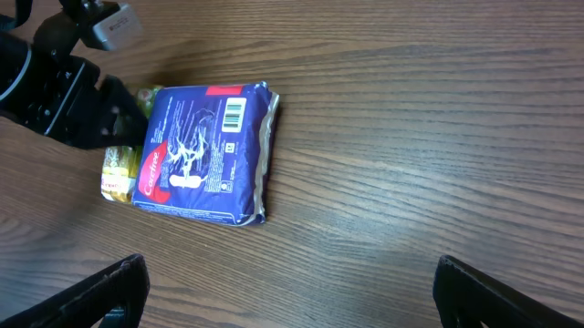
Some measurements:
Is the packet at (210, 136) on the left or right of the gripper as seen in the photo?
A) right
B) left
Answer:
B
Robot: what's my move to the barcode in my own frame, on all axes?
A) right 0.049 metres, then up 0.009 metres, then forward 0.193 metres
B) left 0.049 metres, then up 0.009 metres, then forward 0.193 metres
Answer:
B
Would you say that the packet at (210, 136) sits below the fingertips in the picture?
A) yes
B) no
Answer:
B
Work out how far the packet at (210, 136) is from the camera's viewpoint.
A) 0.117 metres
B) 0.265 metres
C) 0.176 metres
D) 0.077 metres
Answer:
B
